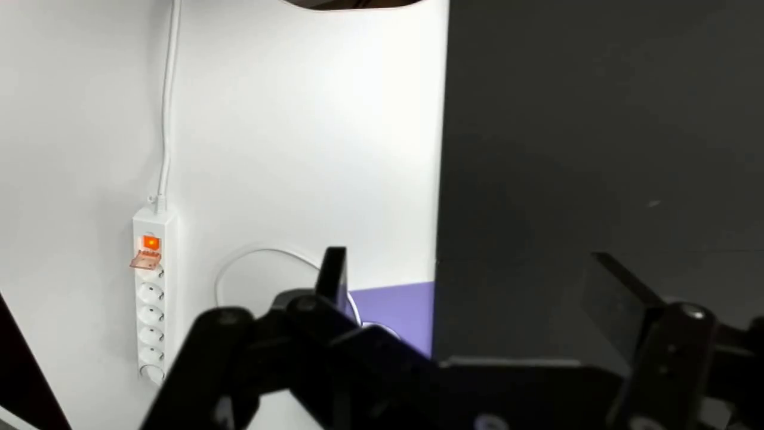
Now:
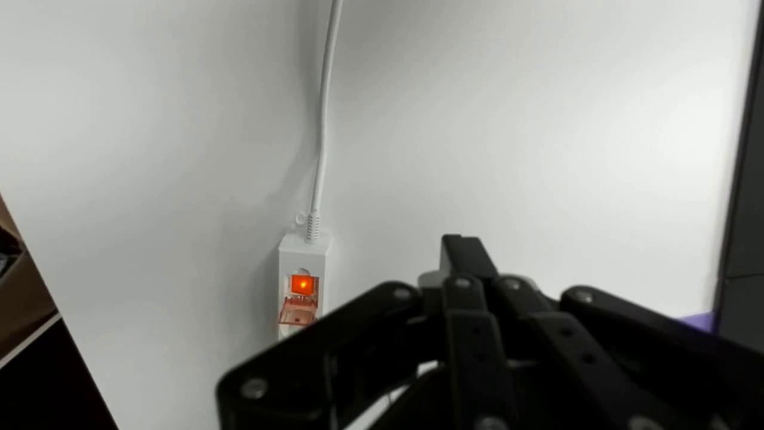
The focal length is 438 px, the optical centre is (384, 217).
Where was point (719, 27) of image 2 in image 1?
[420, 106]
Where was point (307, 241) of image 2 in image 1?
[155, 214]
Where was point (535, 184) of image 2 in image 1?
[312, 189]
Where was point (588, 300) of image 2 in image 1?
on the gripper
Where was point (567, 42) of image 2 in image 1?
[327, 104]
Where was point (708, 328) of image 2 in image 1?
[431, 290]
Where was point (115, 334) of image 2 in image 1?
[17, 266]
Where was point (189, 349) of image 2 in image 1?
[74, 281]
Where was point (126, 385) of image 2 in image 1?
[26, 303]
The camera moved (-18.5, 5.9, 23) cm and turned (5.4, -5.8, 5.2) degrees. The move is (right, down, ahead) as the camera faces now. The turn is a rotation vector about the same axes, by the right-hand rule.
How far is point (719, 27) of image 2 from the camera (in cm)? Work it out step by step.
In image 1: (420, 106)
Lens distortion: small
Without the rotation = (420, 106) rotated by (-5.4, 5.8, -5.2) degrees = (456, 143)
Disparity in x = 456 − 719 = -263 px
Pixels from centre = 456 − 384 = 72 px
Depth = (focal length × move right − pixels from centre × move ahead) / disparity = (438 × (-18.5) − 72 × 23) / (-263) = (-8103 − 1656) / (-263) = -9759 / (-263) = 37.1 cm
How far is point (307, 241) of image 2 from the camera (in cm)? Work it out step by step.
In image 1: (155, 214)
Lens distortion: small
Without the rotation = (155, 214) rotated by (-5.4, 5.8, -5.2) degrees = (210, 273)
Disparity in x = 210 − 307 = -97 px
Pixels from centre = 210 − 384 = -174 px
Depth = (focal length × move right − pixels from centre × move ahead) / disparity = (438 × (-18.5) − (-174) × 23) / (-97) = (-8103 − (-4002)) / (-97) = -4101 / (-97) = 42.3 cm
